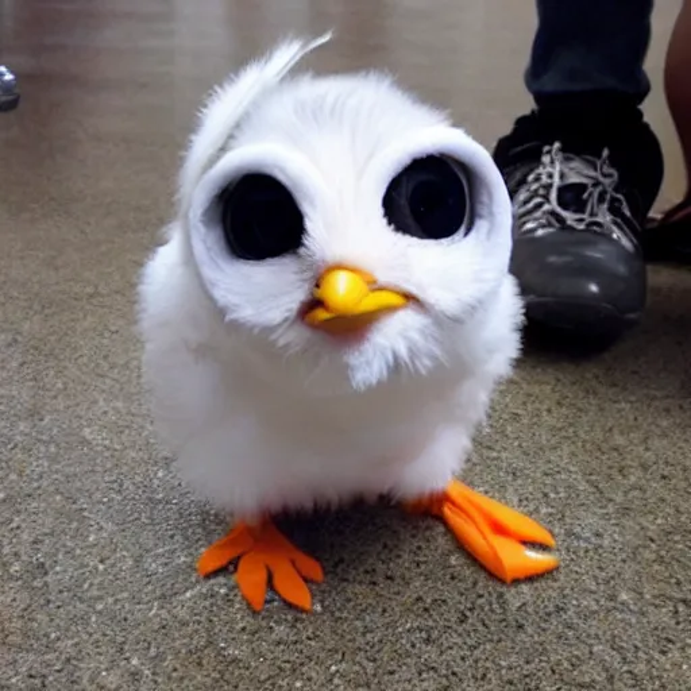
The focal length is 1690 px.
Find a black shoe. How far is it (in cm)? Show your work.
Location: (581, 216)
Endpoints: (572, 100), (583, 340)
Apparent span = √((583 - 572)² + (340 - 100)²) = 240 px
True span ≈ 19.5 cm
Depth = focal length · true span / apparent span = 1690 · 19.5 / 240 = 137.3 cm
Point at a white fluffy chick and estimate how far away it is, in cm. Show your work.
Location: (334, 316)
Endpoints: (309, 607), (313, 41)
Apparent span = √((313 - 309)² + (607 - 41)²) = 566 px
True span ≈ 31.3 cm
Depth = focal length · true span / apparent span = 1690 · 31.3 / 566 = 93.5 cm
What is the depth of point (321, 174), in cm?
90.2
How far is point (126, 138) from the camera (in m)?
1.821
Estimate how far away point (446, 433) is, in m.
1.035
